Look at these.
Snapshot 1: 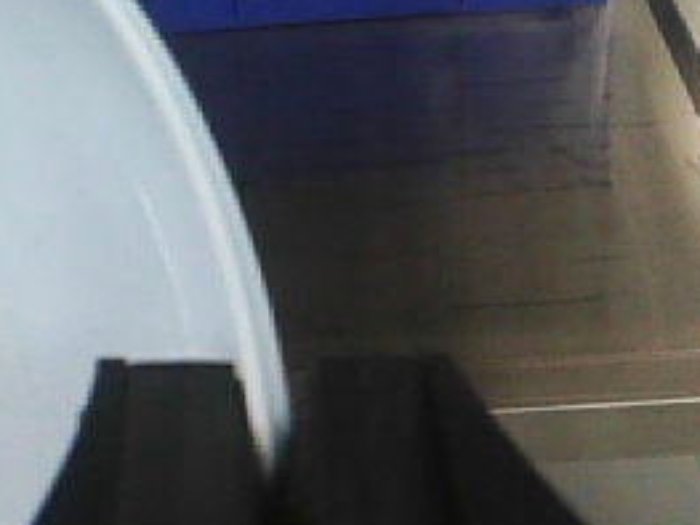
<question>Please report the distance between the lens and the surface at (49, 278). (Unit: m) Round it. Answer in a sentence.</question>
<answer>From the look of it, the surface at (49, 278) is 0.17 m from the camera.</answer>
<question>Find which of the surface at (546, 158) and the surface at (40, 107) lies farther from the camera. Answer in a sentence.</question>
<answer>Comparing the surface at (40, 107) and the surface at (546, 158), the more distant object is the surface at (546, 158).</answer>
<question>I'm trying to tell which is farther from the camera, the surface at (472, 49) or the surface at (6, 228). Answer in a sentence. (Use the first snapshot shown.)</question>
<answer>Of the surface at (472, 49) and the surface at (6, 228), the one sitting further away is the surface at (472, 49).</answer>
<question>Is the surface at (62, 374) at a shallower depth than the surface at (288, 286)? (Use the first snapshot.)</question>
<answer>yes</answer>
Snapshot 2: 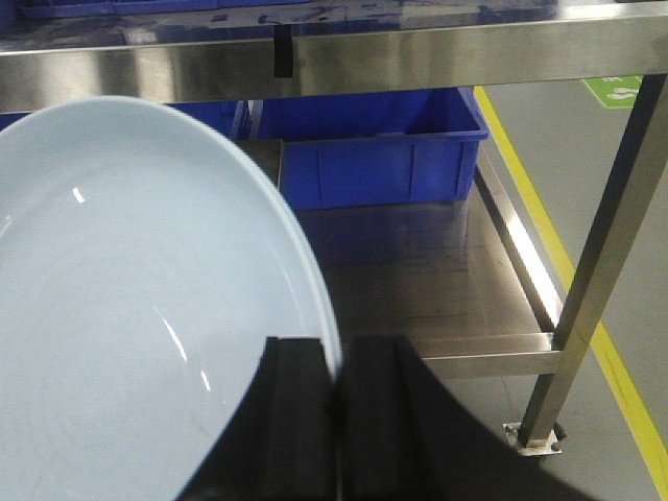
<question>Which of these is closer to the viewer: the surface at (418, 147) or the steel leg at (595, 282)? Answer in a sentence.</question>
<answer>Of the two, the surface at (418, 147) and the steel leg at (595, 282), the one nearest the camera is the steel leg at (595, 282).</answer>
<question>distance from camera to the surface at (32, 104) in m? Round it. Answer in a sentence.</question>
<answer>The surface at (32, 104) has a depth from the camera of 0.52 m.</answer>
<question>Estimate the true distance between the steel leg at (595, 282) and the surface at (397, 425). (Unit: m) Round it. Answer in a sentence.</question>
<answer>Between the steel leg at (595, 282) and the surface at (397, 425), the distance is 0.73 m.</answer>
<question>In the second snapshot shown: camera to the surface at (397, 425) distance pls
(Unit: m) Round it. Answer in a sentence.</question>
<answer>The surface at (397, 425) lies at roughly 0.09 m from the camera.</answer>
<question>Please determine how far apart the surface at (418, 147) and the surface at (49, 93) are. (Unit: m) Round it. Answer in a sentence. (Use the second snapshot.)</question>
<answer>Between the surface at (418, 147) and the surface at (49, 93), the distance is 0.72 m.</answer>
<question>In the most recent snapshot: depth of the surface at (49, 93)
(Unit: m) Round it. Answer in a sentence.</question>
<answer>The z-distance from the camera to the surface at (49, 93) is 0.52 m.</answer>
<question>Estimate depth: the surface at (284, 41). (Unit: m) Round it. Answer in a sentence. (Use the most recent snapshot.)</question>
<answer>Along the camera's viewing axis, the surface at (284, 41) is 0.49 m out.</answer>
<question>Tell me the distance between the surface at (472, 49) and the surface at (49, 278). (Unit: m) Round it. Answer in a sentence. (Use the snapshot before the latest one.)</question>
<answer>Going straight from the surface at (472, 49) to the surface at (49, 278) covers 0.99 m.</answer>
